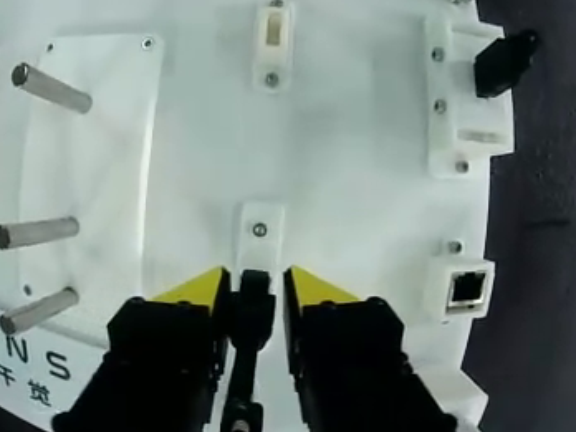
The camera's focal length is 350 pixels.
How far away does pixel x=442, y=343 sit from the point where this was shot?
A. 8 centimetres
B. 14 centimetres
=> B
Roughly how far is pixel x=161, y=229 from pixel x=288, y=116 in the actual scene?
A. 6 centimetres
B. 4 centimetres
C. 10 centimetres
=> A
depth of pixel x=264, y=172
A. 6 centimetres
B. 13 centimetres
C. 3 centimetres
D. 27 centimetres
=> B
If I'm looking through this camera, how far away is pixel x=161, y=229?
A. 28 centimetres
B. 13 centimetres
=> B
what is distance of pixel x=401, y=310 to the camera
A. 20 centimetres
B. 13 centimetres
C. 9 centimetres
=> B
